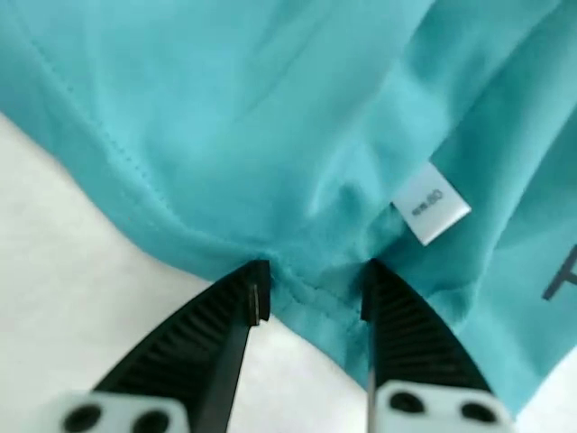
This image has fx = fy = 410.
> Camera-wise, point (x=224, y=157) or point (x=461, y=416), which is closer?
Point (x=461, y=416).
> Camera-wise, point (x=109, y=343) or point (x=143, y=363), which is closer?
Point (x=143, y=363).
> Checking: how far is point (x=171, y=311) from my camera right now?
128 millimeters.
> In three-dimensional space, how far apart are point (x=143, y=363) and point (x=109, y=343)?
54 millimeters.
> What's the camera's distance to point (x=43, y=261)?
123 millimeters.
> Compute the norm of the vector from point (x=190, y=73) to point (x=461, y=416).
108 millimeters.
